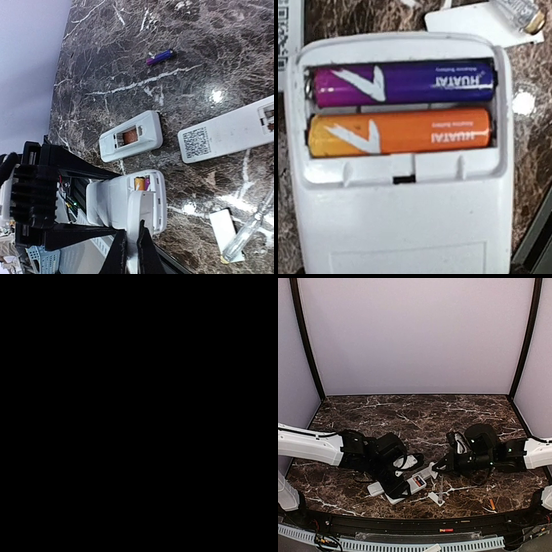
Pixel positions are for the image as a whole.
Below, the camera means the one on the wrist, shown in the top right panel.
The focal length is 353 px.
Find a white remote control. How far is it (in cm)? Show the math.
Pixel: (403, 240)
Edges: (292, 187), (512, 187)
Size in pixels = 512 - 292 = 220 px
Physical size ≈ 5.0 cm
Depth = focal length * physical size / size in pixels = 353 * 5.0 / 220 = 8.0 cm
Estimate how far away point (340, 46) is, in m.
0.08
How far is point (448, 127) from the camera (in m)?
0.08
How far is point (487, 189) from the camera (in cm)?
7.6
